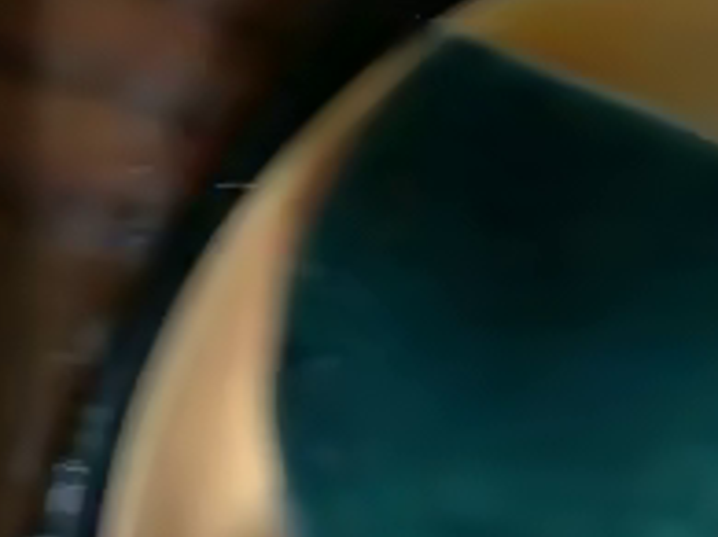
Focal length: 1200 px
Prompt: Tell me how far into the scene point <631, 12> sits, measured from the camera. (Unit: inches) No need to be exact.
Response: Point <631, 12> sits about 6 in away.

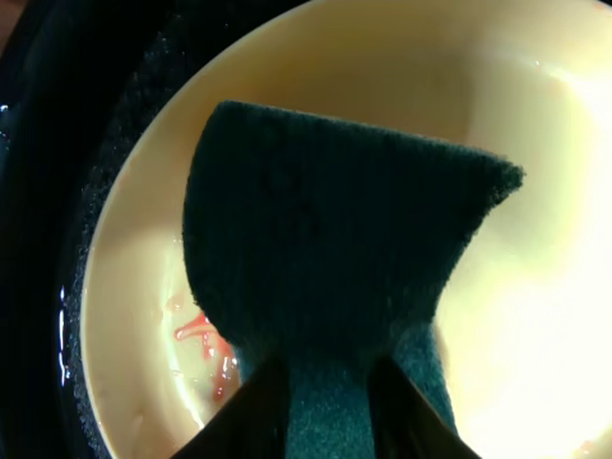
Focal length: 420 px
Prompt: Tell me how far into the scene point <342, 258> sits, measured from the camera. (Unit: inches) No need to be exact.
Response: Point <342, 258> sits about 3 in away.

